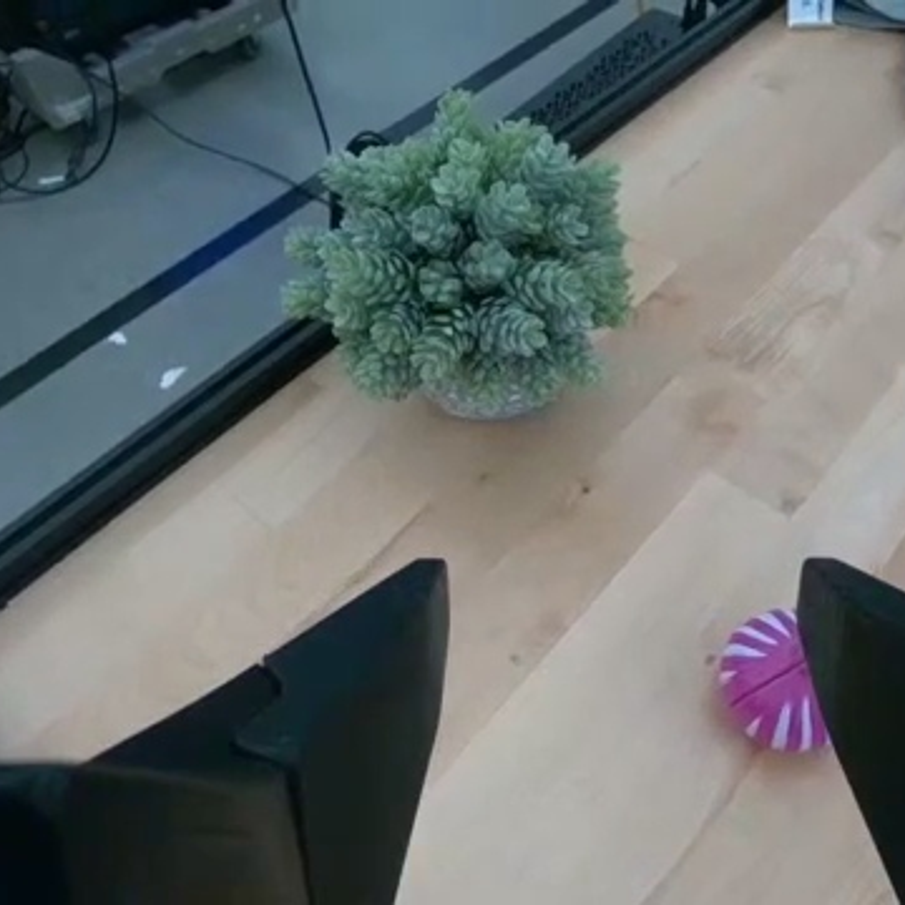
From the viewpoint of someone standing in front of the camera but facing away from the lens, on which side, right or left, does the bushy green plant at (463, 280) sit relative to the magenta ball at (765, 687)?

Left.

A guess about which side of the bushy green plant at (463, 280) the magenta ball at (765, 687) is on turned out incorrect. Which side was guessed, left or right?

Left.

